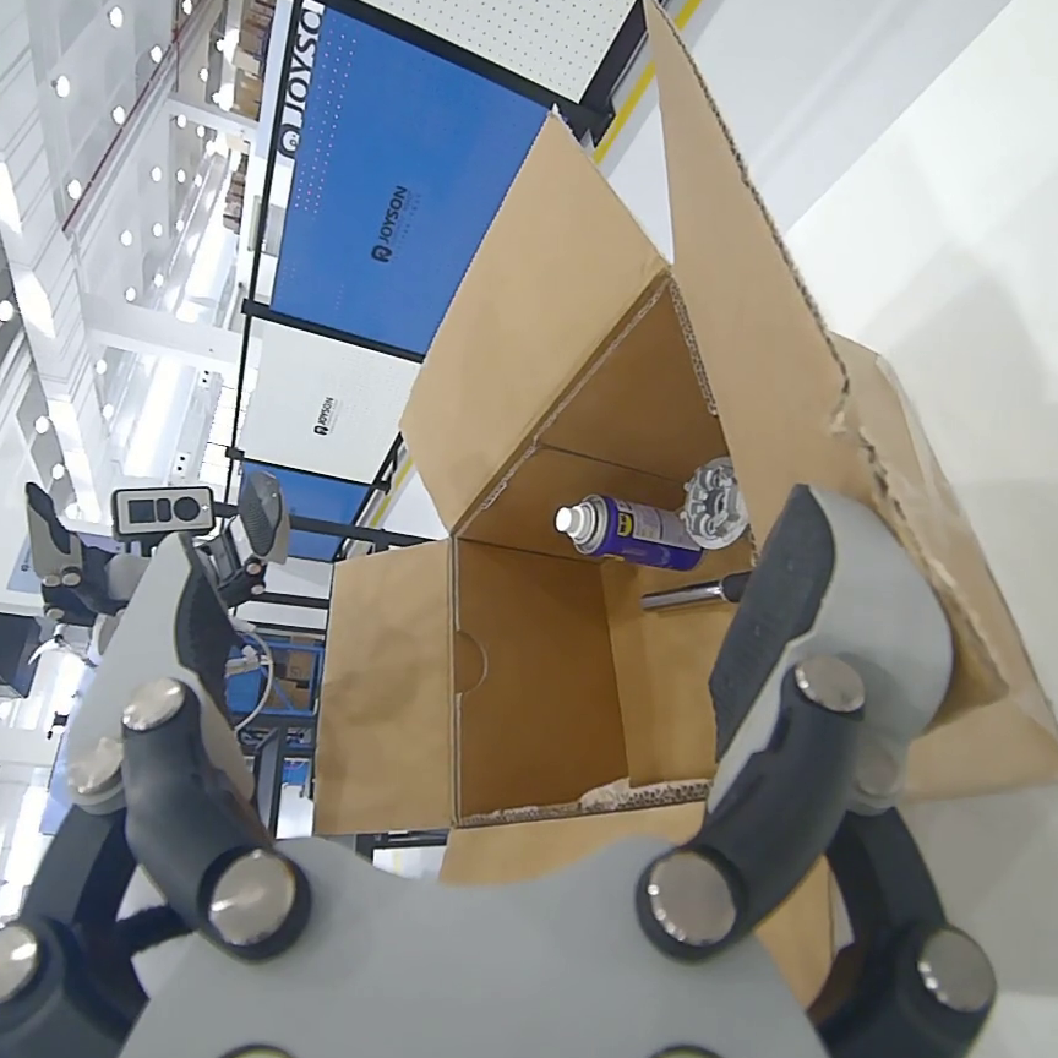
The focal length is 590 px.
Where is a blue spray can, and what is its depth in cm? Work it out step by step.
Position in the image: (604, 524)
Endpoints: (556, 517), (698, 546)
Size in the image = √((698 − 556)² + (546 − 517)²) = 145 px
Actual size ≈ 10.8 cm
Distance from the camera = focal length × actual size ÷ size in the image = 590 × 10.8 ÷ 145 = 43.9 cm
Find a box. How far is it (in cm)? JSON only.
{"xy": [501, 677], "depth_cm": 45.7}
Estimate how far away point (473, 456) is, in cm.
45.5
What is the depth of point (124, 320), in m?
5.383
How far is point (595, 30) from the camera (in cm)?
195.6
